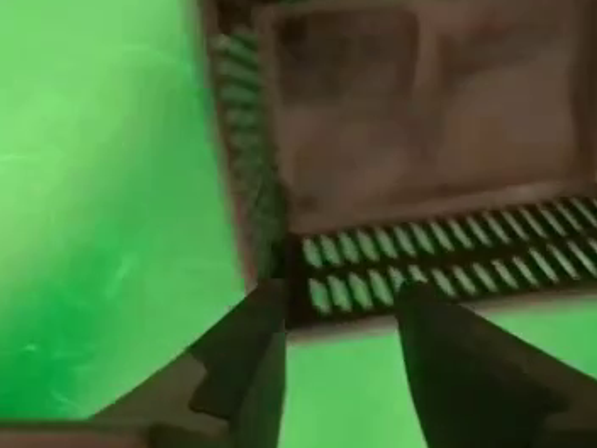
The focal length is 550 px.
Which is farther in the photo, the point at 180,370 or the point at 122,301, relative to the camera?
the point at 122,301

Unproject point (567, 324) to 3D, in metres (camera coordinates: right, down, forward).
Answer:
(0.120, 0.045, 0.248)

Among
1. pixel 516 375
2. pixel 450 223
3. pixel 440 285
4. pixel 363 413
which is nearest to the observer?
pixel 516 375

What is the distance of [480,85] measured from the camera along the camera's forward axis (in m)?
0.197

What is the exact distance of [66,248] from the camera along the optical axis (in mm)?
212

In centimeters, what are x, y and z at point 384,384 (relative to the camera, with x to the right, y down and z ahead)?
(3.9, 7.3, 25.4)

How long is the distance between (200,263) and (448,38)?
0.125m

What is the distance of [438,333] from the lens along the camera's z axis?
8.3cm

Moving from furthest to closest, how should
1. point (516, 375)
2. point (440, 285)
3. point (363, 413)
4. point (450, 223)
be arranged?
point (363, 413)
point (450, 223)
point (440, 285)
point (516, 375)

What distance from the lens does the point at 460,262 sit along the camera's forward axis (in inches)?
7.45

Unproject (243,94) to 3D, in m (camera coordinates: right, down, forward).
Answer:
(-0.016, -0.038, 0.161)

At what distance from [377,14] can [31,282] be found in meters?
0.166

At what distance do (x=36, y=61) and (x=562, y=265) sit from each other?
0.623 feet

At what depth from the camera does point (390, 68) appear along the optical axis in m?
0.191

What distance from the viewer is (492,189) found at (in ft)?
0.703

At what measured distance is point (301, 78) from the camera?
0.190m

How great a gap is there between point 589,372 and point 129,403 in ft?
0.843

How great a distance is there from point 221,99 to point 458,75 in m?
0.096

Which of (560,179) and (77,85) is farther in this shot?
(560,179)

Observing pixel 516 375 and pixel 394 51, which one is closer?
pixel 516 375

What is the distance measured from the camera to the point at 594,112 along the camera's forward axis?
0.203 meters

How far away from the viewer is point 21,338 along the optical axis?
22.6cm

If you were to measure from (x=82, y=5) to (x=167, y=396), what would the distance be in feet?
0.518
